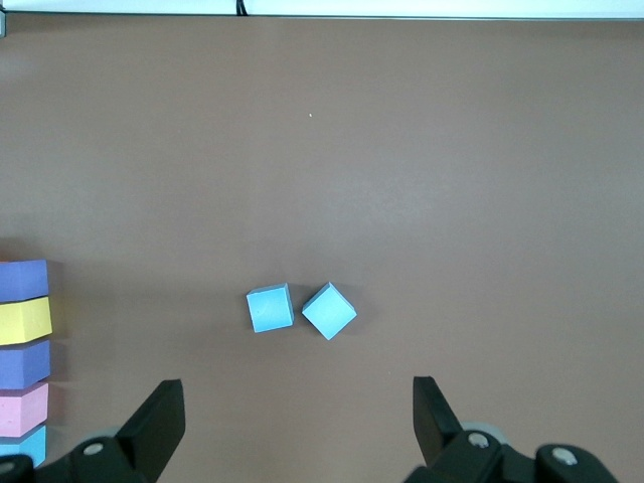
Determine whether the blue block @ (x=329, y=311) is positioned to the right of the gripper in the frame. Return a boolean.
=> True
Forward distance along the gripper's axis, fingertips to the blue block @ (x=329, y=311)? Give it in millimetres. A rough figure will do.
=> 431 millimetres.
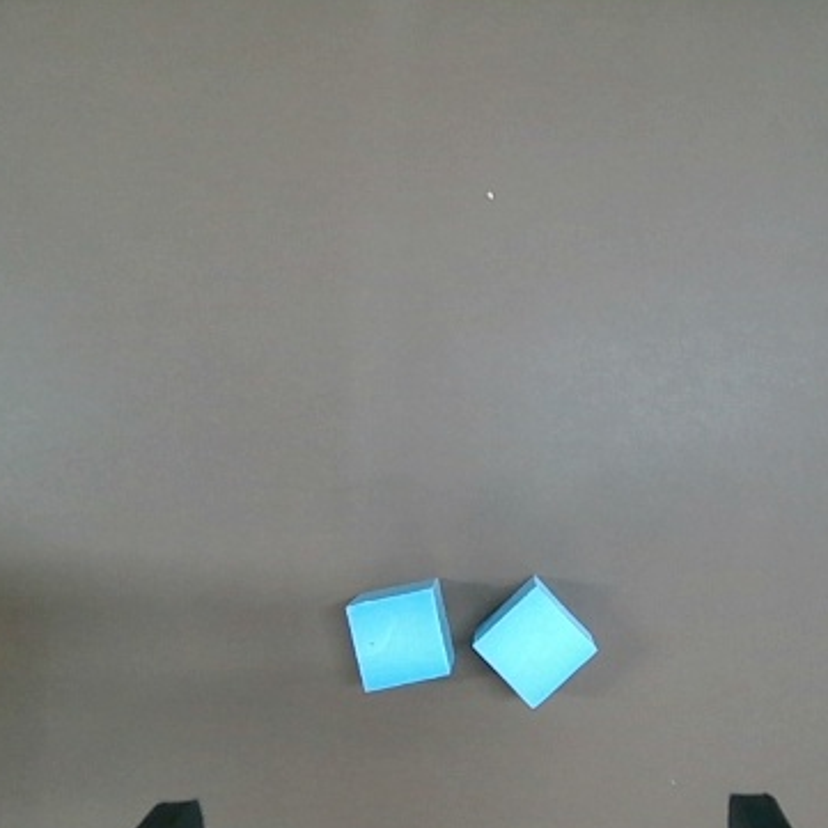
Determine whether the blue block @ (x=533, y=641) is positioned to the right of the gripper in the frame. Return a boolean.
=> True
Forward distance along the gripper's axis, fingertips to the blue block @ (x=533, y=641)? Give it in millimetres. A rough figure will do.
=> 431 millimetres.
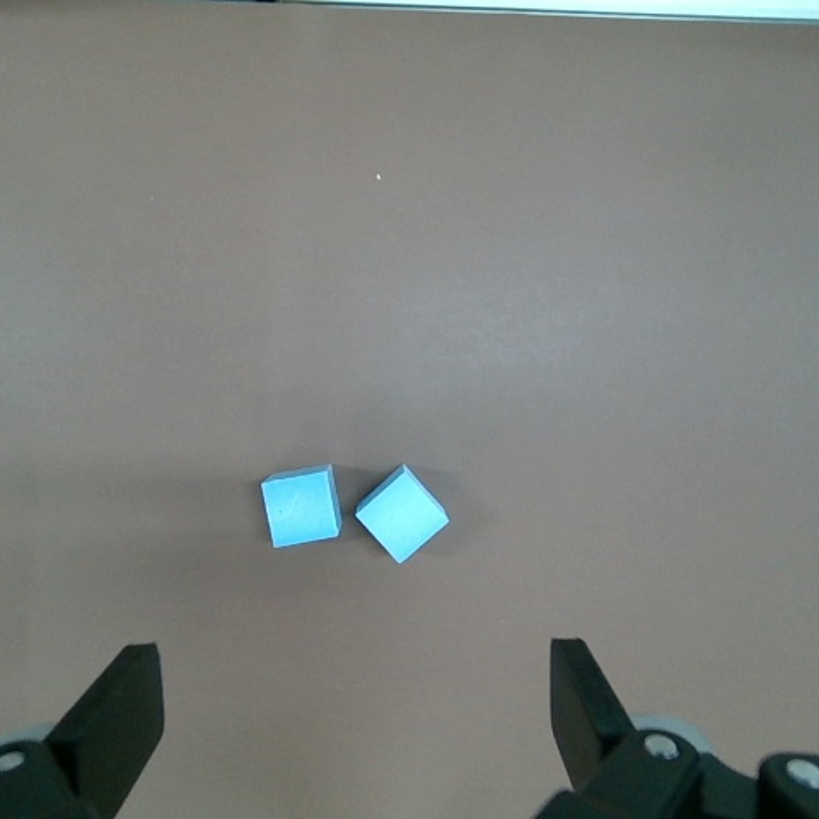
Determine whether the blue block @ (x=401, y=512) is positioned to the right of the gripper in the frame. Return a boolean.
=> True
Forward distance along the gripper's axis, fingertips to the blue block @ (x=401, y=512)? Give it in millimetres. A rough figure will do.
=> 428 millimetres.
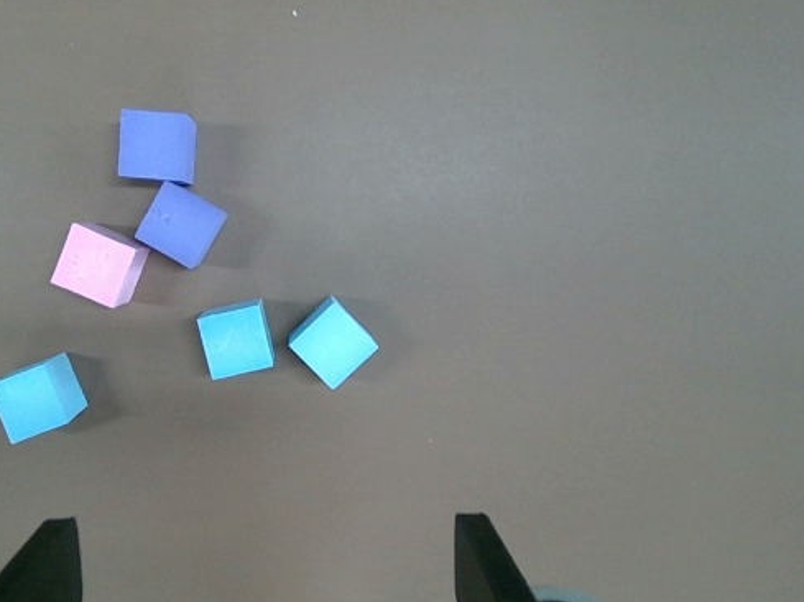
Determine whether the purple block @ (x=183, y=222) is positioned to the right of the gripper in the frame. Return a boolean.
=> False
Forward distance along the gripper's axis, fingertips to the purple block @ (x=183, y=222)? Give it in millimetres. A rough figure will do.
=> 429 millimetres.
